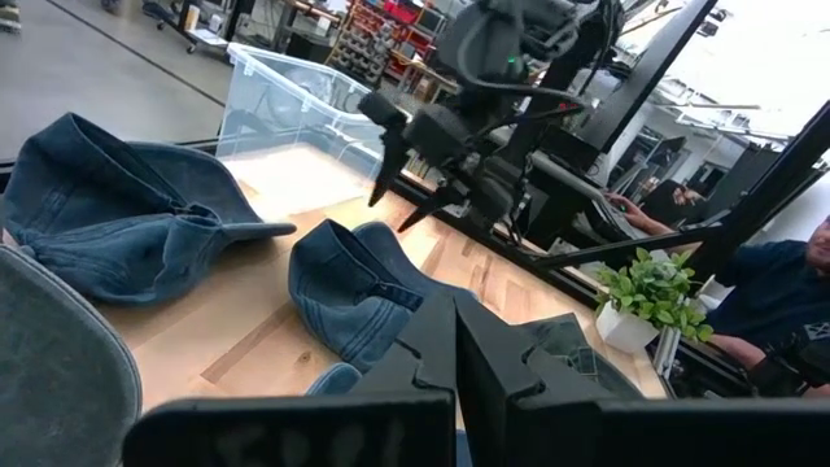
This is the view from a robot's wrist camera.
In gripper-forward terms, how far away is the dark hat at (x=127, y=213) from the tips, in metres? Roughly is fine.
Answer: ~0.26 m
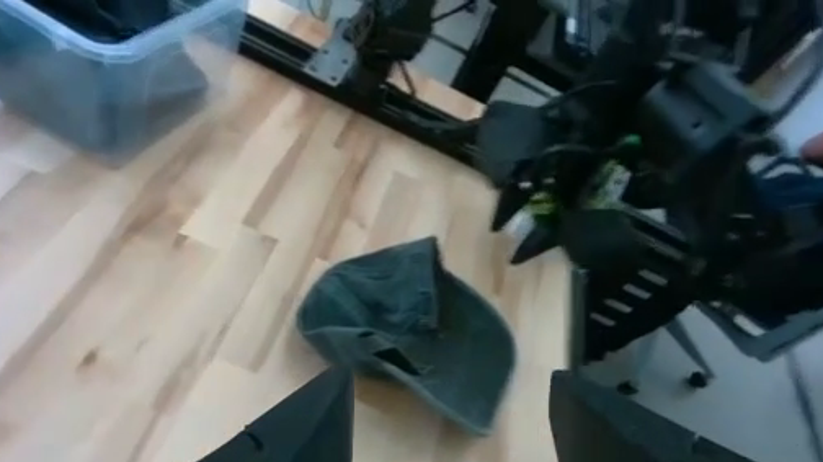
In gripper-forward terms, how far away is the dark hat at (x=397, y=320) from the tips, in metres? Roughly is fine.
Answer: ~0.38 m
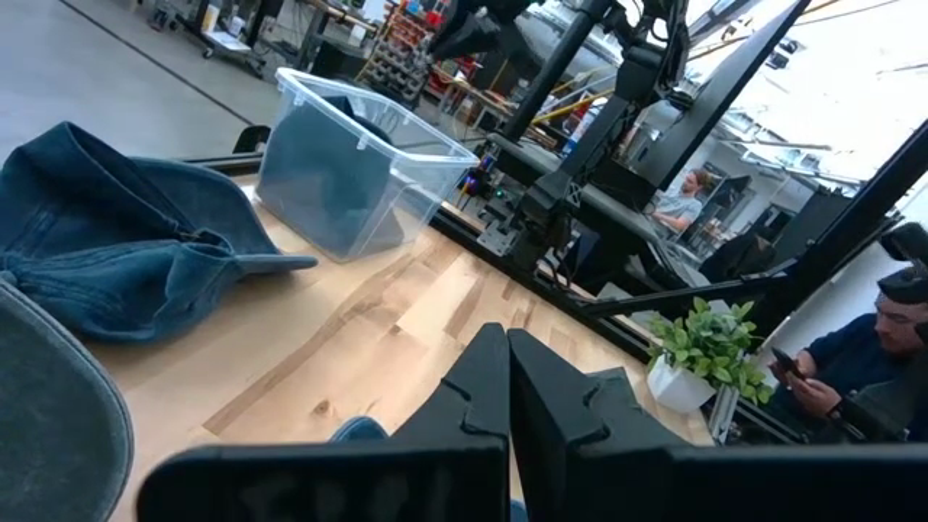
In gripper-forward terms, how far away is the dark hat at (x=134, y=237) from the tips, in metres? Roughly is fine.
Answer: ~0.26 m
